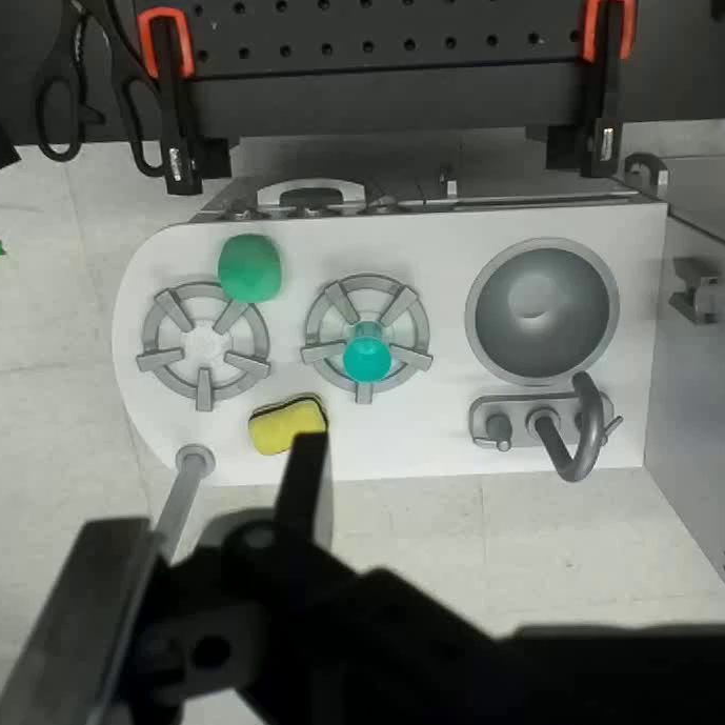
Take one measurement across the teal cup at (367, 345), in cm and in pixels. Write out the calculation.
Actual span ≈ 6.6 cm
Edge pixels: (367, 321), (367, 383)
Apparent span = 383 − 321 = 62 px
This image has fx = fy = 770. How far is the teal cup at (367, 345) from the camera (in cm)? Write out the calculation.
Depth = focal length × actual span ÷ apparent span = 770 × 6.6 ÷ 62 = 82.0 cm
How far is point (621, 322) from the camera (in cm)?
82.3
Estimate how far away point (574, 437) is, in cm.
86.4
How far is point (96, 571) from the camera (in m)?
0.106
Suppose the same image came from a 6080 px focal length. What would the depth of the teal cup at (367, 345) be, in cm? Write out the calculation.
Depth = focal length × actual span ÷ apparent span = 6080 × 6.6 ÷ 62 = 647.2 cm
